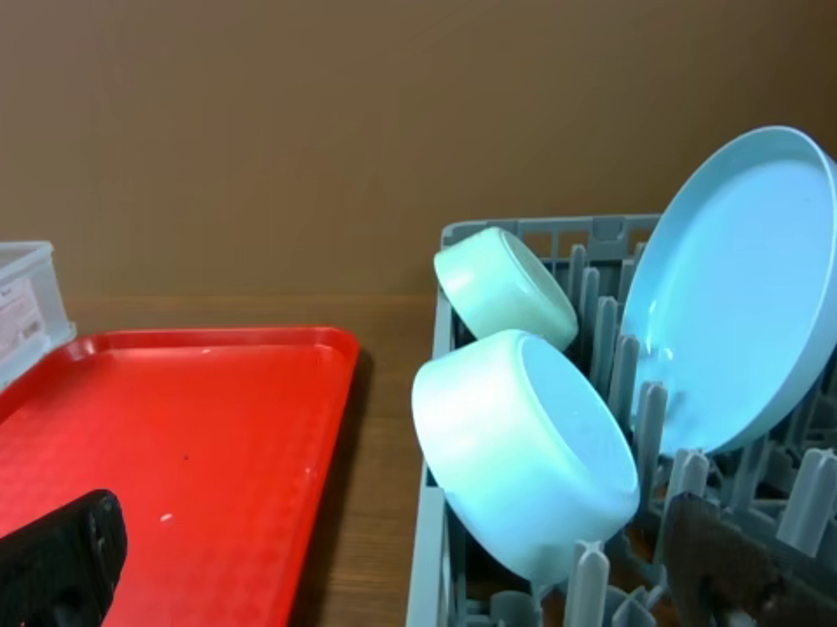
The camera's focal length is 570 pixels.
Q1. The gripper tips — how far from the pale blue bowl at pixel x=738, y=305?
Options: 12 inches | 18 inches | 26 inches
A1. 12 inches

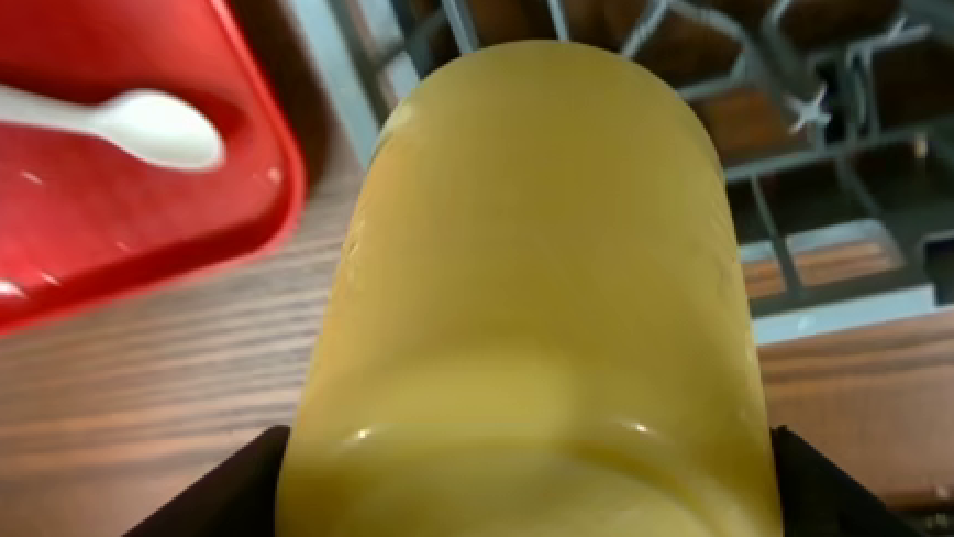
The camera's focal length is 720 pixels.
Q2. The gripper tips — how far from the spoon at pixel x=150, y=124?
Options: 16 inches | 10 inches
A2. 10 inches

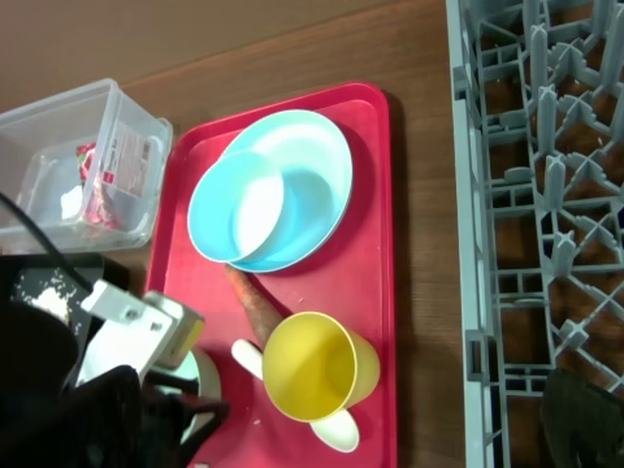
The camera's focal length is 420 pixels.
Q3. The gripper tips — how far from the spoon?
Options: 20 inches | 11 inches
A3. 11 inches

